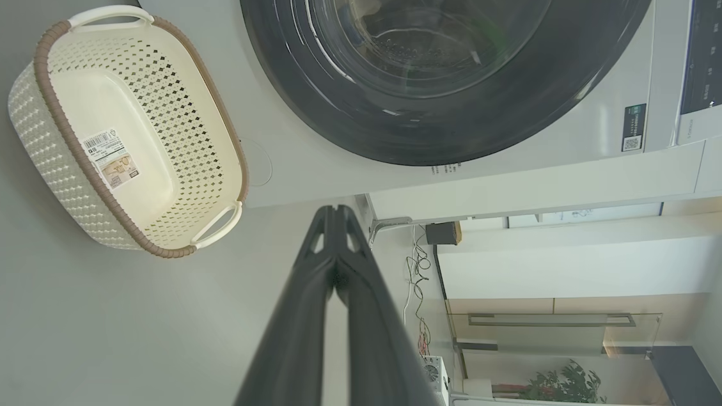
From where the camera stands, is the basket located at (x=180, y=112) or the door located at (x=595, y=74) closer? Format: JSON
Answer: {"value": "door"}
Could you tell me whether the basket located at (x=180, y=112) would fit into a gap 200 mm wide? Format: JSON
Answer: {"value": false}
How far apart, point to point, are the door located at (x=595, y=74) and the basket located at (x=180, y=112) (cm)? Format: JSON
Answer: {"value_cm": 57.0}
